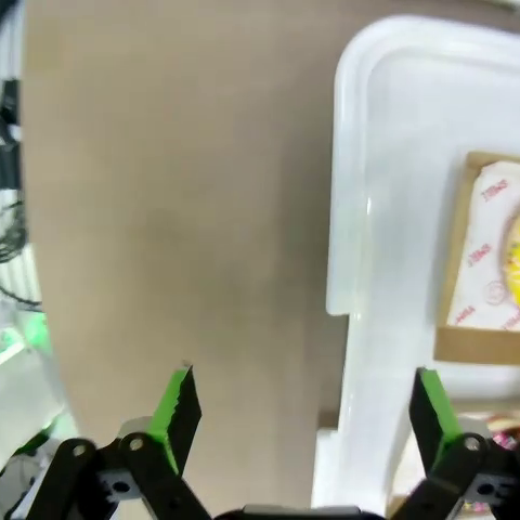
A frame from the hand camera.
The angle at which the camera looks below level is 70°.
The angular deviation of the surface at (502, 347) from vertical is 23°.
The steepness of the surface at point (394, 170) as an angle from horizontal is 3°.
